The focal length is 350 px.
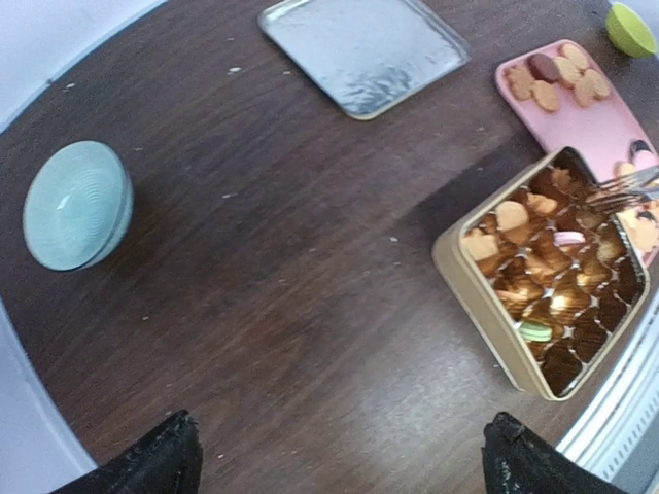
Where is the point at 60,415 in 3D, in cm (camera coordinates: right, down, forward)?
(-27.8, 15.8, 24.4)

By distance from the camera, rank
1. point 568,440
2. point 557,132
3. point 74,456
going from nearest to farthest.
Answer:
point 74,456
point 568,440
point 557,132

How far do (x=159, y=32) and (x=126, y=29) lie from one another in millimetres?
56

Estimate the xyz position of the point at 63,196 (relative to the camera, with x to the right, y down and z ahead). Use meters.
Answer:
(-0.247, -0.055, 0.241)

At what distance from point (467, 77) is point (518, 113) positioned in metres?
0.07

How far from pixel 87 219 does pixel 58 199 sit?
0.04 meters

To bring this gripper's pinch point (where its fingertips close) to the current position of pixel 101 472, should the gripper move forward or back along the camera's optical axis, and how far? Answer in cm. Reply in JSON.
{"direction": "back", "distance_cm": 3.9}

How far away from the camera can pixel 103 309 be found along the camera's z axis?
0.876ft

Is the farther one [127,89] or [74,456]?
[127,89]

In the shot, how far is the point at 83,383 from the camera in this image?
0.25m

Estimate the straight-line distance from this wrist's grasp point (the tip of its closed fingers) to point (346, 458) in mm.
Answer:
214

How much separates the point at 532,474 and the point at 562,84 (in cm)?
47.4

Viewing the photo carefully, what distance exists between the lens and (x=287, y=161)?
304 mm

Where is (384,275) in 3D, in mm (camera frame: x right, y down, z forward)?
(40, 15, 296)

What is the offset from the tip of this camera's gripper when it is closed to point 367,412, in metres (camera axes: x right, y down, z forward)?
(0.023, 0.080, 0.184)

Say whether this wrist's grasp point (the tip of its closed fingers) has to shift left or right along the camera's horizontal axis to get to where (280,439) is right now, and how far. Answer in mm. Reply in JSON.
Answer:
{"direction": "left", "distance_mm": 51}

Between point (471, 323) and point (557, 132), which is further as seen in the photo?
point (557, 132)

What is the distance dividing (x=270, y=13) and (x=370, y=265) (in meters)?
0.30

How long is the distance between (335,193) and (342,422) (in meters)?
0.20

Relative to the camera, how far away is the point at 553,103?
34.2cm

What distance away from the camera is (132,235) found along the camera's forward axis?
0.28 metres

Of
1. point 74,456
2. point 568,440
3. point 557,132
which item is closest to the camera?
point 74,456

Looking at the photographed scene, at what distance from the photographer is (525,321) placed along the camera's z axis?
0.26 metres

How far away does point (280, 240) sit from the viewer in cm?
29.2

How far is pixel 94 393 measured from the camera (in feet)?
0.83

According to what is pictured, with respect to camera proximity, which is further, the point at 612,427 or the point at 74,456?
the point at 612,427

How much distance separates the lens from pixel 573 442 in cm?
28.9
